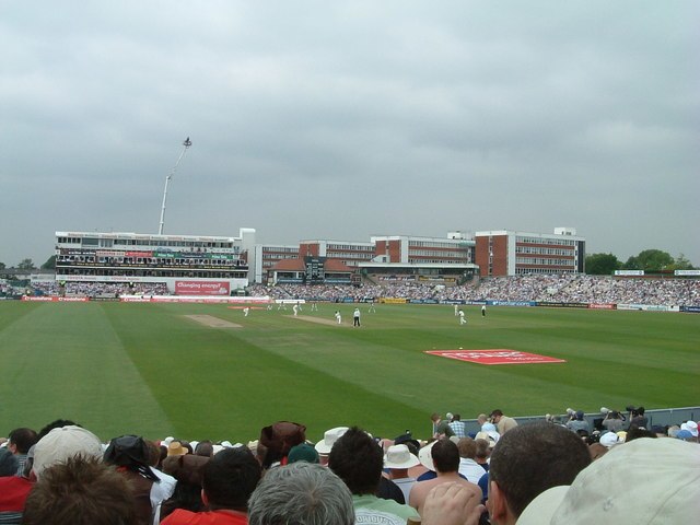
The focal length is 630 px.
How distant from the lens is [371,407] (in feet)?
55.8

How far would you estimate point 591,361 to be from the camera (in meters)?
26.7

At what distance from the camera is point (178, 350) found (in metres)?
27.9

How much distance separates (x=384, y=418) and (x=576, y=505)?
14.6 m

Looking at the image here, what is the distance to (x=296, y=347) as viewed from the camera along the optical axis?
30.2 meters

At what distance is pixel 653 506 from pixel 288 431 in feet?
15.6

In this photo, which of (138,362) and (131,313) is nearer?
(138,362)

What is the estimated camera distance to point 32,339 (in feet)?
101

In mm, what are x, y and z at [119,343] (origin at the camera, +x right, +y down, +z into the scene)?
(-10830, 3833, 29844)

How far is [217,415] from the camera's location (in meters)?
15.8

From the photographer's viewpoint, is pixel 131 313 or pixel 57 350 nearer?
pixel 57 350

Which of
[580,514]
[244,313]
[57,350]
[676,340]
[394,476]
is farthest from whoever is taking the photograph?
[244,313]

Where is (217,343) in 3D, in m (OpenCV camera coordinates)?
(-6.45, 3.96, 30.81)

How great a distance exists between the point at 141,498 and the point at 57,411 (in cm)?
1275

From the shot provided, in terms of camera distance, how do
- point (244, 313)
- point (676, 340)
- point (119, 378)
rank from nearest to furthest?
1. point (119, 378)
2. point (676, 340)
3. point (244, 313)

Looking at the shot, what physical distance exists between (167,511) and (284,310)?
2286 inches

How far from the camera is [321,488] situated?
2.38 metres

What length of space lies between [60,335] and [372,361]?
17.5m

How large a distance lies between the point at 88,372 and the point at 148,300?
59933 mm

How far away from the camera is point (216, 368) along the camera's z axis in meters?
23.2

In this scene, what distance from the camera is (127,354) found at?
26234 millimetres

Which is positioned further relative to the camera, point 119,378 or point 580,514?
point 119,378

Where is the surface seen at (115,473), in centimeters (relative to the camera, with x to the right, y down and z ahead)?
(-82, 74, 222)
